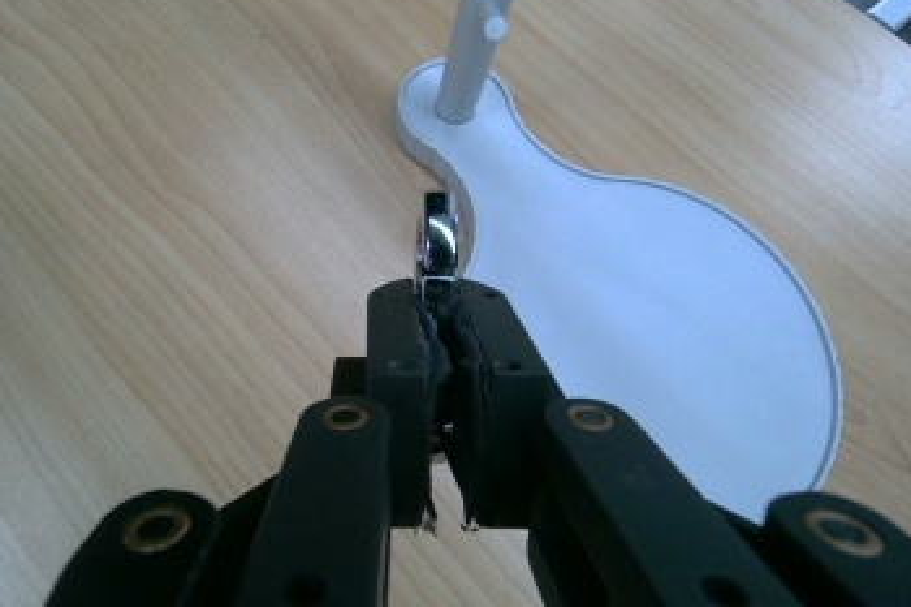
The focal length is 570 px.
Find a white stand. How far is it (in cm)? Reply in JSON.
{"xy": [667, 295], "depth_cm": 25.4}
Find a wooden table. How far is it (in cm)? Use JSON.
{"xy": [95, 178], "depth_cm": 27.3}
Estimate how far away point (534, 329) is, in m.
0.244
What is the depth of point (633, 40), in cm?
32.2
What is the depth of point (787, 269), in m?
0.259
